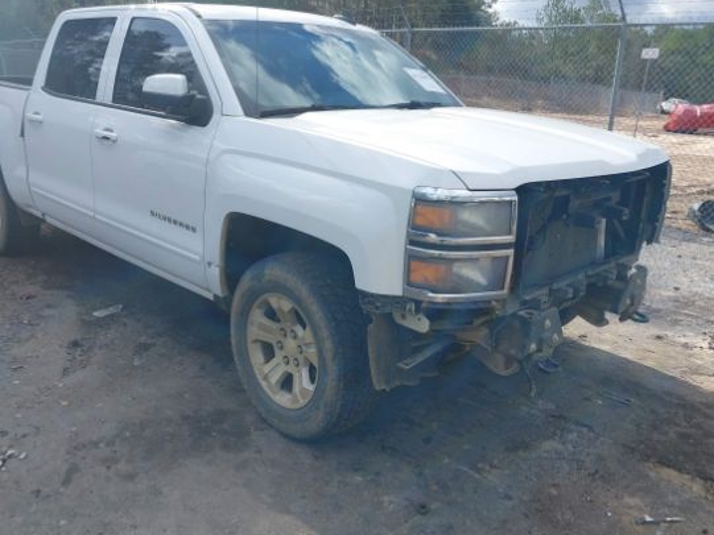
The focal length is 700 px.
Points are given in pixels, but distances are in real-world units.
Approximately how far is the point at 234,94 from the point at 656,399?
9.39 ft

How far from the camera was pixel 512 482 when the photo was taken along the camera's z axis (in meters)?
3.17

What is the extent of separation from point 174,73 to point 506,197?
2118 millimetres

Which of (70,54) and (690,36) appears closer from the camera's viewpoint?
(70,54)

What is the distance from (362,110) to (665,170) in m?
1.63

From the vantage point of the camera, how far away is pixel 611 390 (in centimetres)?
410

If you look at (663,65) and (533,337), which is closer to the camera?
(533,337)

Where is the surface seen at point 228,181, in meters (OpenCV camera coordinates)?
(-0.62, -0.42, 3.36)

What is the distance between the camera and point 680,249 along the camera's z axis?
23.6 feet

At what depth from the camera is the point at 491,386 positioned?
4080mm

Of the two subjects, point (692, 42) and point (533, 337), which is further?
point (692, 42)

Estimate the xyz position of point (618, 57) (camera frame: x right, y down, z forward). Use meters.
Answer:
(2.87, -2.32, 7.78)

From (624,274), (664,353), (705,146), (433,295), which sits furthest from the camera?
(705,146)

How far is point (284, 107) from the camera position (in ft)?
11.6

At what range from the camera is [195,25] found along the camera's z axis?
3.77 m

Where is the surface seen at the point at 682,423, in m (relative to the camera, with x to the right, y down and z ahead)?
(1.73, 0.83, 3.77)

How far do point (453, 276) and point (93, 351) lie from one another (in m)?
2.67

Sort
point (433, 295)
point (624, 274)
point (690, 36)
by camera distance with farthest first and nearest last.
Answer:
point (690, 36) → point (624, 274) → point (433, 295)

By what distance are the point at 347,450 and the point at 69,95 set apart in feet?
10.3

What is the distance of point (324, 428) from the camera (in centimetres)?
322

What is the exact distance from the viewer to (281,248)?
362 cm

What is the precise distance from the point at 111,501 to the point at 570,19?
32.3m

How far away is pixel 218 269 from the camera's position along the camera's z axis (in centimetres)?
358
